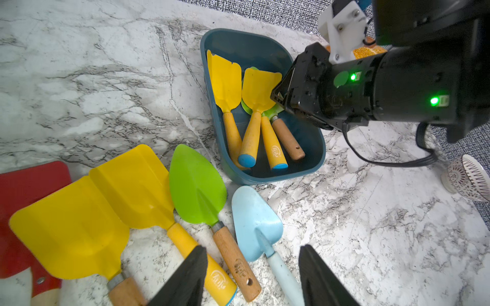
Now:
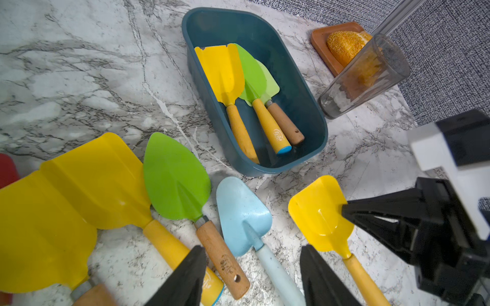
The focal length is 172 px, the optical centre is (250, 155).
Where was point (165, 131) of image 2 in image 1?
[188, 142]
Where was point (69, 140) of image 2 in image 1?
[109, 150]
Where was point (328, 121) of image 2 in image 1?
[340, 134]
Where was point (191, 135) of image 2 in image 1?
[210, 146]
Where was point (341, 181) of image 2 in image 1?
[352, 193]
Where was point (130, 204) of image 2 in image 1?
[156, 207]
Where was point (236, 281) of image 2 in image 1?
[248, 284]
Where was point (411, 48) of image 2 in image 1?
hidden
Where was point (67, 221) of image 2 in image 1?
[107, 220]
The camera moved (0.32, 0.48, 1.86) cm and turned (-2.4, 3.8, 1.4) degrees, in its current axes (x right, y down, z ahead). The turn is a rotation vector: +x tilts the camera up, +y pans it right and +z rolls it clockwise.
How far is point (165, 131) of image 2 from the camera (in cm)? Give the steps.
In image 1: (188, 142)
Lens distortion: small
With the camera's turn undone = (188, 142) rotated by (2.4, -3.8, -1.4) degrees = (174, 136)
Disparity in x = 174 - 165 = 9 px, too small to triangulate
Depth by eye ≈ 22.9 cm
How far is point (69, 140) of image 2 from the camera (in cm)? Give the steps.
In image 1: (109, 150)
Lens distortion: small
With the camera's turn undone = (109, 150) rotated by (2.4, -3.8, -1.4) degrees = (88, 146)
Disparity in x = 88 - 69 = 19 px
Pixels from centre = 88 - 250 = -162 px
Depth = (focal length × move right - pixels from centre × move ahead) / disparity = (172 × 0.32 - (-162) × 1.86) / 19 = (55.04 - (-301.32)) / 19 = 356.36 / 19 = 18.8 cm
